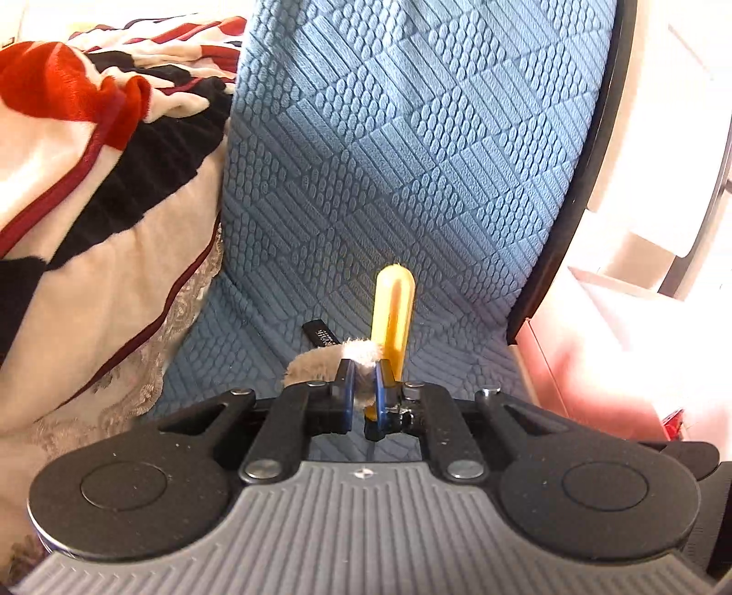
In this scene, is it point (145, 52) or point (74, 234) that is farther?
point (145, 52)

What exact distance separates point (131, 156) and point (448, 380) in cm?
34.0

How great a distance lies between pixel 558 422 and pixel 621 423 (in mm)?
219

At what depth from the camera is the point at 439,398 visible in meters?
0.094

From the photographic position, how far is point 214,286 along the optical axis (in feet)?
1.093

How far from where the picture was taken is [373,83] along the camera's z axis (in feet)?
0.872

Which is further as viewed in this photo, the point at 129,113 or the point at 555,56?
the point at 555,56

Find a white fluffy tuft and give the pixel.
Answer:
(311, 366)

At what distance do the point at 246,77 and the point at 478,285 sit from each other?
32.2 centimetres

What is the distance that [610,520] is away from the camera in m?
0.037

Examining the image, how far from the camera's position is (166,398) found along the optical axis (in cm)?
23.0

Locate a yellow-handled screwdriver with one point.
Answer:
(394, 311)

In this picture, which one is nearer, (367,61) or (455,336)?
(367,61)

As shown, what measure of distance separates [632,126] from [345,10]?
12.73 inches

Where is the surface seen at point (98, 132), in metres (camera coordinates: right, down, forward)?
(-0.167, -0.097, 0.149)

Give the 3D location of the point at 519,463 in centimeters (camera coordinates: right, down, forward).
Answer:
(3.2, 3.6, 5.8)

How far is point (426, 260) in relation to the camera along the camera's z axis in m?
0.359

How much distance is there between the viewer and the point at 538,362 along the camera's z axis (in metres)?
0.342

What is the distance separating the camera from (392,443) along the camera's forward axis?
251mm
